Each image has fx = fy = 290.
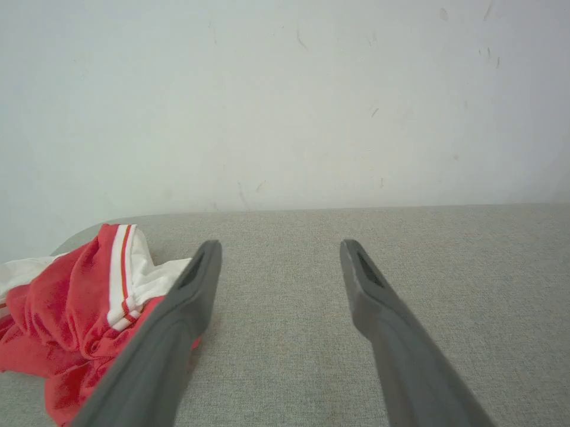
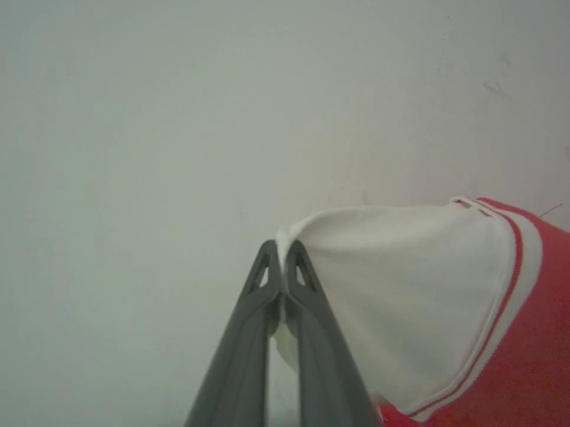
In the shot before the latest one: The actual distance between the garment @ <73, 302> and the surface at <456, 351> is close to 30.2cm.
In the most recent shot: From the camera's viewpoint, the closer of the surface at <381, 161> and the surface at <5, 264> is the surface at <381, 161>.
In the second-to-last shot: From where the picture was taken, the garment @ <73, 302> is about 22.7cm away.
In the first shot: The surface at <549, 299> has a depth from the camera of 26.1cm.
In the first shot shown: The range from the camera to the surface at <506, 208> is 40.4cm.
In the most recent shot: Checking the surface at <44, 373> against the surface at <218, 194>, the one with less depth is the surface at <218, 194>.
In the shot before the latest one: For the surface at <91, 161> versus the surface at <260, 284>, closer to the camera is the surface at <260, 284>.
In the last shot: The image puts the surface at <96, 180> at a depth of 25.8cm.
